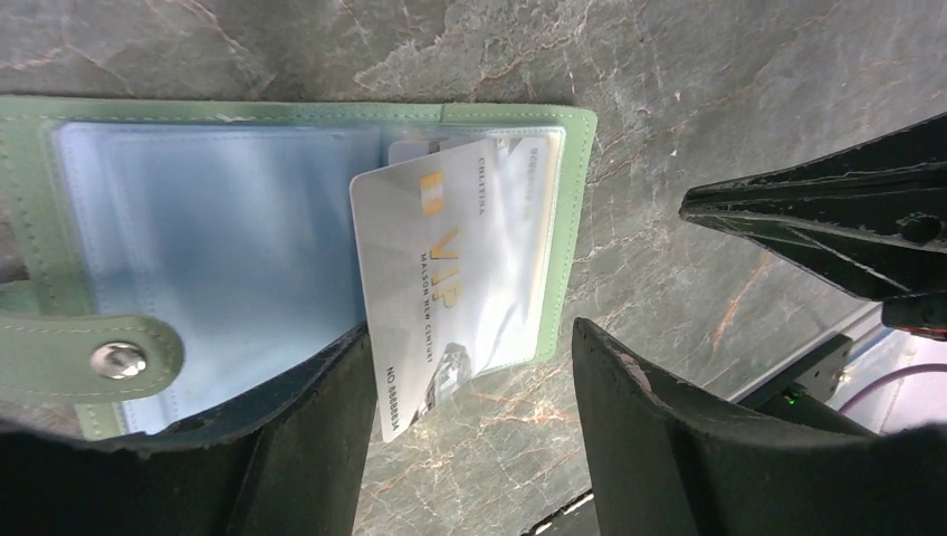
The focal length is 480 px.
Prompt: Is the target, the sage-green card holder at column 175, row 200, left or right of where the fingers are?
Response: I'm going with left.

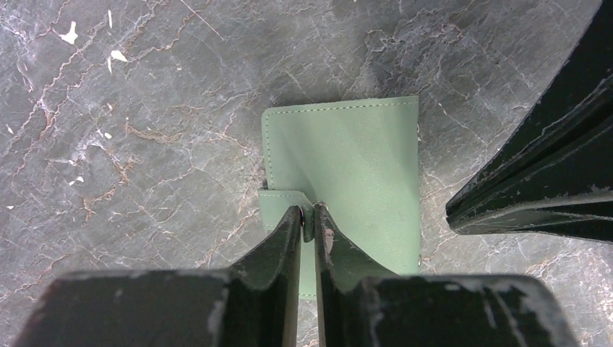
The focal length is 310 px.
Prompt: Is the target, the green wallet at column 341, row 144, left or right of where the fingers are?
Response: I'm going with right.

